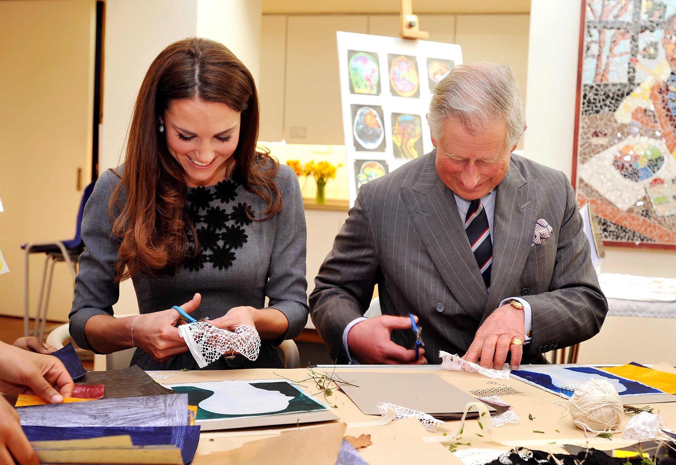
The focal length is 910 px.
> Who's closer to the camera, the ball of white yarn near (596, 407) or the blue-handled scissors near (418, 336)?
From the camera's viewpoint, the closer of the ball of white yarn near (596, 407) and the blue-handled scissors near (418, 336) is the ball of white yarn.
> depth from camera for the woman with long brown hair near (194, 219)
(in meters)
The distance between the lens and the woman with long brown hair near (194, 219) is 1.961 m.
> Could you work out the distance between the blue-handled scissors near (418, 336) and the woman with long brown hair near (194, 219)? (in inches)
The blue-handled scissors near (418, 336) and the woman with long brown hair near (194, 219) sit about 22.0 in from each other.
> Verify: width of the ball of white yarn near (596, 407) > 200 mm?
No
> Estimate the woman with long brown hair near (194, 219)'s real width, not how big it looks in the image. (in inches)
The real-world width of the woman with long brown hair near (194, 219) is close to 18.2 in.
